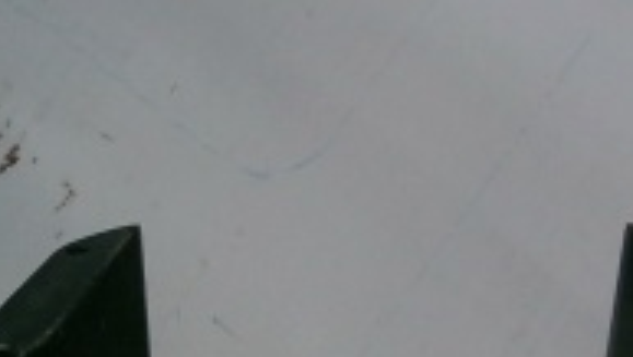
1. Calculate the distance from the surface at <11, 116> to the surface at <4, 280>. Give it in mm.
I'd say 79 mm.
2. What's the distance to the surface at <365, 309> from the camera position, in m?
It's 0.330 m away.
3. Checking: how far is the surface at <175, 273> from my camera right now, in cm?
That's 33.3 cm.
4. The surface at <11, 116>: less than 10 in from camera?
Nope.
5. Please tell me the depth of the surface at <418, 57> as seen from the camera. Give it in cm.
About 34.9 cm from the camera.
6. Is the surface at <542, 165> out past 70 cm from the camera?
Nope.
